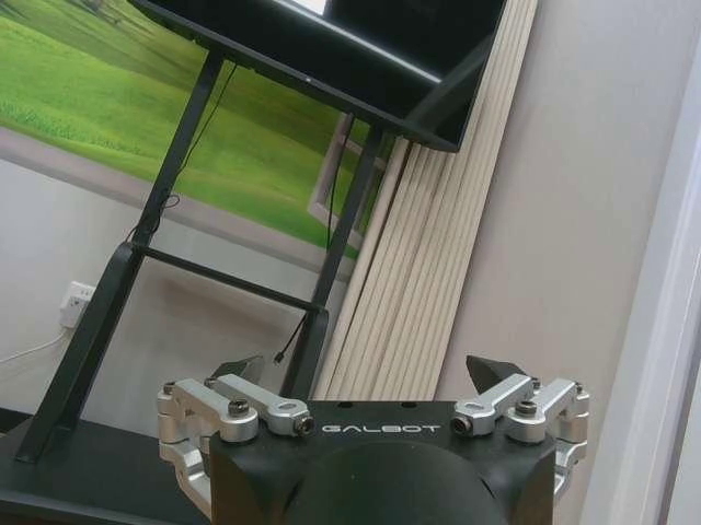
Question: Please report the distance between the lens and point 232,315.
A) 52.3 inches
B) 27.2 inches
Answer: A) 52.3 inches

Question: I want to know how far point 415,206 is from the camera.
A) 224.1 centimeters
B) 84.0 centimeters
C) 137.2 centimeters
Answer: C) 137.2 centimeters

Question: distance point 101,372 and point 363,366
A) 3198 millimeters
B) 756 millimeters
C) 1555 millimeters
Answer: B) 756 millimeters

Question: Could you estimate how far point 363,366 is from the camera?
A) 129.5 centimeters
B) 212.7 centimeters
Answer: A) 129.5 centimeters

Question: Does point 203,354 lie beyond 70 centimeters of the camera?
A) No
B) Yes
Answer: B) Yes

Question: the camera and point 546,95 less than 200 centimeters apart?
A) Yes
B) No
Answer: A) Yes

